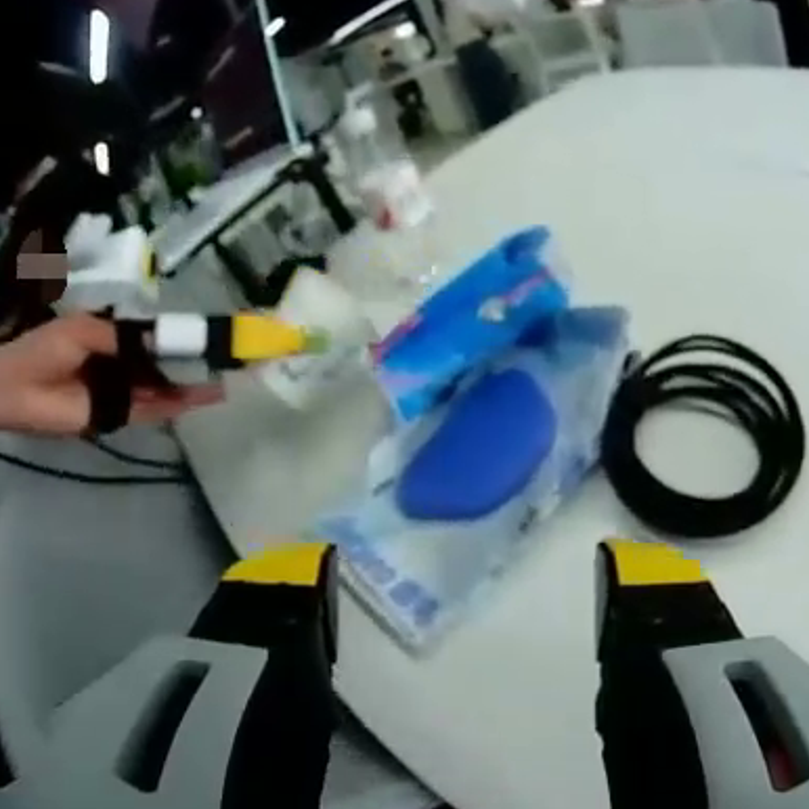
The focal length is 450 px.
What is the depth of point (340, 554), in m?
0.213
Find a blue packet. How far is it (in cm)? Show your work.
Location: (508, 290)
Opposite edges: (382, 388), (553, 260)
Apparent size = √((553 - 382)² + (388 - 260)²) = 214 px
Actual size ≈ 13.0 cm
Depth = focal length × actual size / apparent size = 450 × 13.0 / 214 = 27.3 cm
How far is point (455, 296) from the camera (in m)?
0.243
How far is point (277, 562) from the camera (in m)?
0.088
